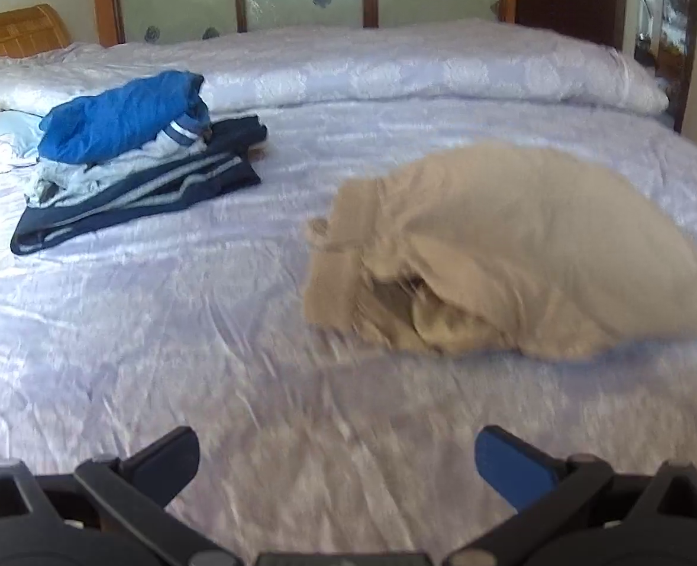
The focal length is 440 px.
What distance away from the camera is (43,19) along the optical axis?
123.6 cm

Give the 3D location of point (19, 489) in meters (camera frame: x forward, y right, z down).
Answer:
(0.066, -0.069, 0.041)

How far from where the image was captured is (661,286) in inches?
11.29

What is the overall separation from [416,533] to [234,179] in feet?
1.410

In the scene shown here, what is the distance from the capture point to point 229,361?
0.921 ft

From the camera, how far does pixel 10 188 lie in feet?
2.069

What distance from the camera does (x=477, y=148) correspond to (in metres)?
0.351

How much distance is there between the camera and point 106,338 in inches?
11.96

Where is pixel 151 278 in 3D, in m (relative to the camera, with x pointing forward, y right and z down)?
(0.369, -0.176, -0.007)

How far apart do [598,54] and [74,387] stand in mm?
1227

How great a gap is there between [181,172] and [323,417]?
0.359 m

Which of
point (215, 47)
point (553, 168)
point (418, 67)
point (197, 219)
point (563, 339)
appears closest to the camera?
point (563, 339)

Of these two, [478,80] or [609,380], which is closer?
[609,380]

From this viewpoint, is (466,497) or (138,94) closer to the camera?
(466,497)

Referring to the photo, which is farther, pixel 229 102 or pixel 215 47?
pixel 215 47

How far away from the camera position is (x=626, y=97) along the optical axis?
885 mm

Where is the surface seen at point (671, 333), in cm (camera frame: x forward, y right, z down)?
(26.7, 24.4, 3.1)

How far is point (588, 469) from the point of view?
81 mm

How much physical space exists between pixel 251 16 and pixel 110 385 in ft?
7.236

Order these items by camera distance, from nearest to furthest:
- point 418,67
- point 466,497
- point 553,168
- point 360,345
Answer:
point 466,497 → point 360,345 → point 553,168 → point 418,67

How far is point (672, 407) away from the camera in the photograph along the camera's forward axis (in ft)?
0.754

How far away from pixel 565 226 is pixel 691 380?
155mm

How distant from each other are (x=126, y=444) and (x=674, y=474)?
0.845 feet
